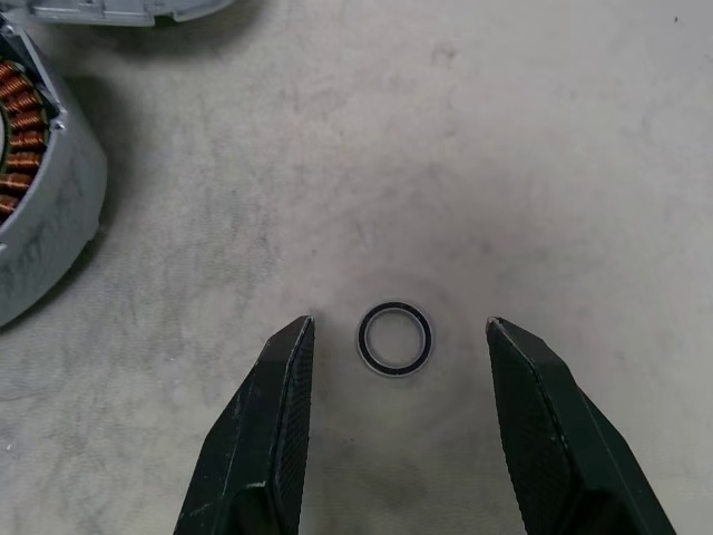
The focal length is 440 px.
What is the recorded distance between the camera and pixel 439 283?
0.396 ft

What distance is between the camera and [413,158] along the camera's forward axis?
133mm

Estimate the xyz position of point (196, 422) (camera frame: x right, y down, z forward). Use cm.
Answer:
(-3.7, 3.8, 10.6)

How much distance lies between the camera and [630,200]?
13.4 centimetres

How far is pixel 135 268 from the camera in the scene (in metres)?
0.116

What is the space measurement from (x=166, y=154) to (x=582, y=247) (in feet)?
0.408

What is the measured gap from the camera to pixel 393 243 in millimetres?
123

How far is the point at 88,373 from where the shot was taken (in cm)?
10.7

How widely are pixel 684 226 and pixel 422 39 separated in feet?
0.339

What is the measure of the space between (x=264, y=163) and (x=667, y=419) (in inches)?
5.11

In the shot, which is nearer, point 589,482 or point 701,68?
point 589,482

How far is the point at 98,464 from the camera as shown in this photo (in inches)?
3.99

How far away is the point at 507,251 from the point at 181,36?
0.123 m

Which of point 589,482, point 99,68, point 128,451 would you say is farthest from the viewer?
point 99,68

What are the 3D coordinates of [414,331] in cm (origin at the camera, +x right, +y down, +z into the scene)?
(1.7, 1.7, 11.5)

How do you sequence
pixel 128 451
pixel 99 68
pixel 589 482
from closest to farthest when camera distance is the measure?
pixel 589 482 → pixel 128 451 → pixel 99 68

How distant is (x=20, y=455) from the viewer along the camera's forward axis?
9.9 centimetres

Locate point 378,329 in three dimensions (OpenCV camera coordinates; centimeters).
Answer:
(0.7, 1.7, 11.5)

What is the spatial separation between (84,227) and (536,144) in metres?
0.131

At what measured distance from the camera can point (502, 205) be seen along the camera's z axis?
131 millimetres

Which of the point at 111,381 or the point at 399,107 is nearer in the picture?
the point at 111,381

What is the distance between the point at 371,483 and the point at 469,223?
74 mm
